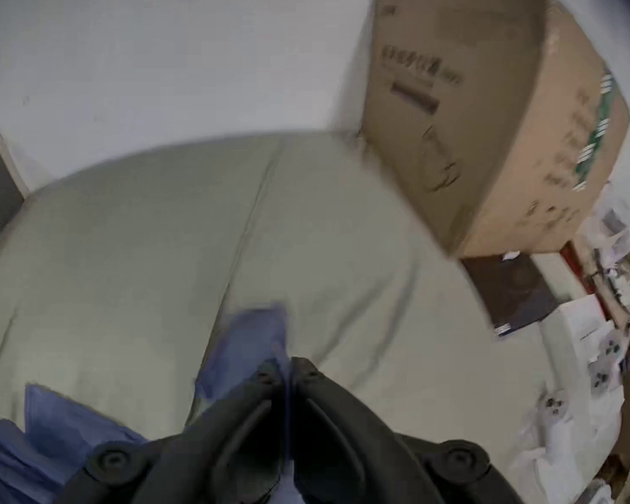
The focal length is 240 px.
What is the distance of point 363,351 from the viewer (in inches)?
11.82

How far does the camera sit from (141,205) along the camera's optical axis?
0.47 meters

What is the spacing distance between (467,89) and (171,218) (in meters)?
0.61

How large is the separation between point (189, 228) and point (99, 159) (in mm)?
693

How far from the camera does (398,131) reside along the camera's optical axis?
56.4 centimetres

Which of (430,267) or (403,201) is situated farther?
(403,201)

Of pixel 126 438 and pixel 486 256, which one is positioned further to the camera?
pixel 486 256

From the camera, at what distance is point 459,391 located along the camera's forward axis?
266mm

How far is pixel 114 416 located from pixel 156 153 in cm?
76.7

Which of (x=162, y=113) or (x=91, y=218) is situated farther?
(x=162, y=113)

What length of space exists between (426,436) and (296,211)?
0.43 m

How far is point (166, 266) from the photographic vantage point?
36.0 centimetres

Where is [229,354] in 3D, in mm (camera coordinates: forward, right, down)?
(274, -105, 129)

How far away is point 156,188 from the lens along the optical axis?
513mm

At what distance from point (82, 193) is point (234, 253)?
24.72 inches

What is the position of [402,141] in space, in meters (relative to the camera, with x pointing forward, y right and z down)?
(0.554, 0.225, -0.276)

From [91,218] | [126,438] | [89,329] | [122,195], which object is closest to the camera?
[126,438]

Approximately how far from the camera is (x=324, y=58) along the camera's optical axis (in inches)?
24.05

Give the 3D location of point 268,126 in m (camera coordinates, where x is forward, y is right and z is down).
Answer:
(0.754, -0.149, -0.429)

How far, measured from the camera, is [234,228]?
429 mm

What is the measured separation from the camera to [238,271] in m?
0.37

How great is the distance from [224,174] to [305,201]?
0.733 feet

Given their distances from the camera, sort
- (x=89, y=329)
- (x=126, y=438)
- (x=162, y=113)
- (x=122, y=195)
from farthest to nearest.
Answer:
(x=162, y=113) > (x=122, y=195) > (x=89, y=329) > (x=126, y=438)
